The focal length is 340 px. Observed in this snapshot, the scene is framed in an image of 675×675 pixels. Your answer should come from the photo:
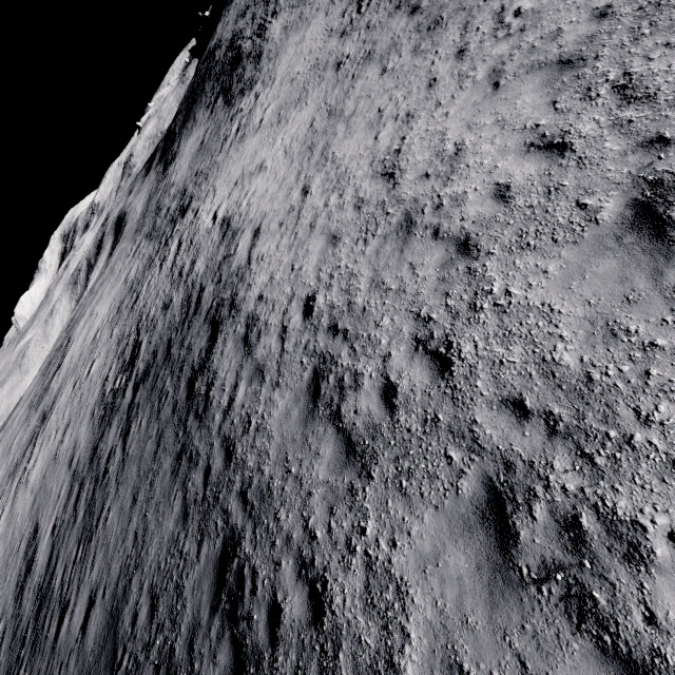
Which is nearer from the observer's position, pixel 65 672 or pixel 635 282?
pixel 635 282

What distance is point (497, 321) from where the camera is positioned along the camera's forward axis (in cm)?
498

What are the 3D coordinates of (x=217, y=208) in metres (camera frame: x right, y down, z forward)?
(-7.16, -7.73, 20.19)

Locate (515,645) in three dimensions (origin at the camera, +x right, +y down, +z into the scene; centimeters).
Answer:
(178, 309, 338)

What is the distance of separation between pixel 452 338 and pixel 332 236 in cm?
530

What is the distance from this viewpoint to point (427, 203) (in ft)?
23.9

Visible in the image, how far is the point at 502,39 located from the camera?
26.9 ft

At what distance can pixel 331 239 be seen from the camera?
368 inches

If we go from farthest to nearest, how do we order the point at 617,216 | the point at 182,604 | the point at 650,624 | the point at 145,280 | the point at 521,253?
the point at 145,280, the point at 182,604, the point at 521,253, the point at 617,216, the point at 650,624

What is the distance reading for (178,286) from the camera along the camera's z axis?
18172mm

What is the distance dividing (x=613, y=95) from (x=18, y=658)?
2686 cm

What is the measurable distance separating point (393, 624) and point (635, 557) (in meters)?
2.81

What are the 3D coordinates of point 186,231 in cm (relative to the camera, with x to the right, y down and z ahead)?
(-1041, -729, 2322)

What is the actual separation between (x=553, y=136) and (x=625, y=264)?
10.0 feet

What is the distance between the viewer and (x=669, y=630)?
9.14 ft

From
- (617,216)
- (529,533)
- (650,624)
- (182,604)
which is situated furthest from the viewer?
(182,604)

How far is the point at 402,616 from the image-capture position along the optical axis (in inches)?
165

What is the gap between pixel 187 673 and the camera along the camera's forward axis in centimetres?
655

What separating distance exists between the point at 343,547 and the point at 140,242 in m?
41.6

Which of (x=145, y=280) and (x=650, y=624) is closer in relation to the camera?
(x=650, y=624)

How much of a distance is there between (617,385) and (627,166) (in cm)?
326

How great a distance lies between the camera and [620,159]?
15.9 ft

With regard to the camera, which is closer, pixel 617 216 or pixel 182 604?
pixel 617 216
